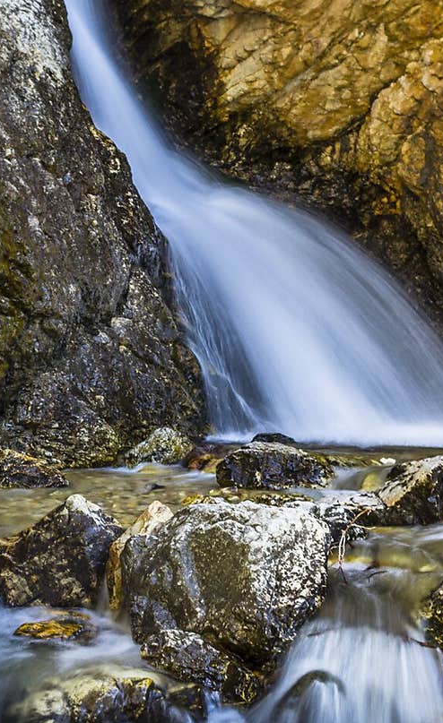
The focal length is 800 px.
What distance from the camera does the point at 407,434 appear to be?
7261 mm

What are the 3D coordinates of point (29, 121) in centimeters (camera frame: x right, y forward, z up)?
(-153, 651, 192)

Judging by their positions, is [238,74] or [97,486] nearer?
[97,486]

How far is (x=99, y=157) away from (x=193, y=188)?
6.94ft

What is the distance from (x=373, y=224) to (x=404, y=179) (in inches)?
26.8

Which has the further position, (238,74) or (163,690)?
(238,74)

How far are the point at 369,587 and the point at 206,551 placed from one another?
83 centimetres

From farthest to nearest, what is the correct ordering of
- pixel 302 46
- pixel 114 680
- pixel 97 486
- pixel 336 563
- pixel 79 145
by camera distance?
pixel 302 46
pixel 79 145
pixel 97 486
pixel 336 563
pixel 114 680

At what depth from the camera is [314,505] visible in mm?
4281

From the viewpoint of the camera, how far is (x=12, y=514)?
4.72 metres

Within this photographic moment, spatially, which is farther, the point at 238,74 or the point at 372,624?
the point at 238,74

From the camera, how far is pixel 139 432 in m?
6.39

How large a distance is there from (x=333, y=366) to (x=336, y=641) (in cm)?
449

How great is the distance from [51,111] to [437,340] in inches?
174

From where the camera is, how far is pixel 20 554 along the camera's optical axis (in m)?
4.07

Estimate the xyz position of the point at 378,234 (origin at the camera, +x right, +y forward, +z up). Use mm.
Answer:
(1779, 8933, 1437)

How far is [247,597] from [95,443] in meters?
2.86

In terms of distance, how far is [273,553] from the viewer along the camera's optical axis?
3600 mm

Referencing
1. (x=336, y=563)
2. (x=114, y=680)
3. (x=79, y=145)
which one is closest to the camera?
(x=114, y=680)

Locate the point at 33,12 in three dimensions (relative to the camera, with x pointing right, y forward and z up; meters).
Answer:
(-1.59, 6.94, 2.98)

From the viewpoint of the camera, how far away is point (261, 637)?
3436 mm

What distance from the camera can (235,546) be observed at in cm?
360

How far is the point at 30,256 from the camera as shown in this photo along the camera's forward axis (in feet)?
20.1
